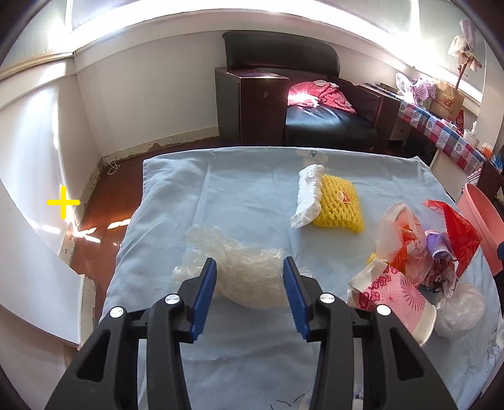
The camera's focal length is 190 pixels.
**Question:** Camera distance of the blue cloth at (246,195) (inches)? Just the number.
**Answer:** 8.8

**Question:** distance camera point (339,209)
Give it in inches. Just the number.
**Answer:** 7.3

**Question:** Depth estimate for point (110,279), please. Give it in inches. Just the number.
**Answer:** 23.6

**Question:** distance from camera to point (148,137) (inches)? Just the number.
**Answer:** 47.5

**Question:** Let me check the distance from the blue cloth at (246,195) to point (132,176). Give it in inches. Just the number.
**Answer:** 44.7

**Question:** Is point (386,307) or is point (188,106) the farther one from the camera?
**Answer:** point (188,106)

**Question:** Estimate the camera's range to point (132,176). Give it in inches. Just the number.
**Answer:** 41.3

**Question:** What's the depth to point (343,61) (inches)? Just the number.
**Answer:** 42.8

